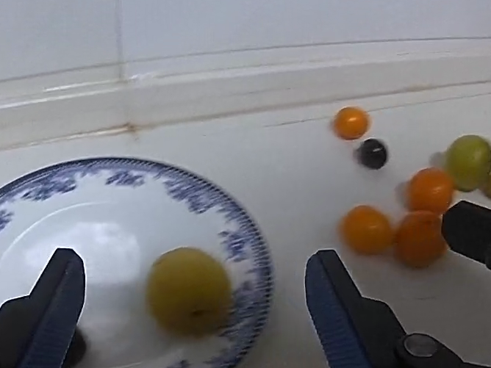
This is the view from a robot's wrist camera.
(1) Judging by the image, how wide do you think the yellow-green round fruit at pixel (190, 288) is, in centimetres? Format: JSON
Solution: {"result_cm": 4.6}
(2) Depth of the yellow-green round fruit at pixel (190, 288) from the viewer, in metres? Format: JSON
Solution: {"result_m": 0.228}
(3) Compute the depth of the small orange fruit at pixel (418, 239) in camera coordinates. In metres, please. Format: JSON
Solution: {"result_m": 0.275}
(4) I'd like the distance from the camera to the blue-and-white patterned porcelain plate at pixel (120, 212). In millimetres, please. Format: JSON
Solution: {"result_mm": 326}
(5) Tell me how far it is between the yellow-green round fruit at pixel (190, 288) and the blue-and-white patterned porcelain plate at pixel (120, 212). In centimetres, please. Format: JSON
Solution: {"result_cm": 11.3}
